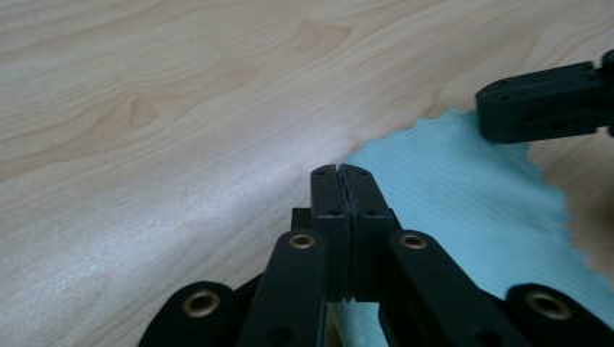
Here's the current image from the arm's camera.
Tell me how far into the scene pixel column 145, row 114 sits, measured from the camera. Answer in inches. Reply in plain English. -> Seen from the camera, pixel column 145, row 114 lies at a depth of 5.4 in.
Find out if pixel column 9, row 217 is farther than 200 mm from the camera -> No
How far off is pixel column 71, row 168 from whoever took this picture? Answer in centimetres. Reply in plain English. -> From the lens, pixel column 71, row 168 is about 12.2 cm away.
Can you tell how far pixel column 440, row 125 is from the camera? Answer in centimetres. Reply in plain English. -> Pixel column 440, row 125 sits 16.2 cm from the camera.
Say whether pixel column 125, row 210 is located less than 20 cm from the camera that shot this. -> Yes
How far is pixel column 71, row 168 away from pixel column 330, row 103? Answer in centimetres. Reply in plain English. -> The vector from pixel column 71, row 168 to pixel column 330, row 103 has a length of 11.7 cm.
